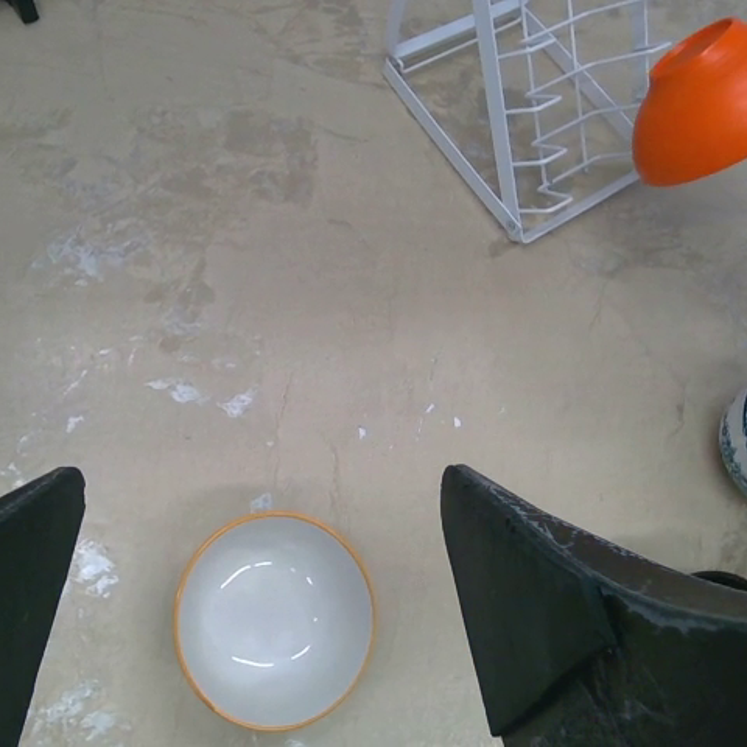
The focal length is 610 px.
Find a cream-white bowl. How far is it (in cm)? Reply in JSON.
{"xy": [274, 598], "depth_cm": 36.6}
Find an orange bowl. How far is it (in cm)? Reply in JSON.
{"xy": [713, 108], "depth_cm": 33.1}
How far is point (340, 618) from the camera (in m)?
0.352
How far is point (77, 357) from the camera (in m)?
0.402
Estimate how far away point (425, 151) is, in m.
0.497
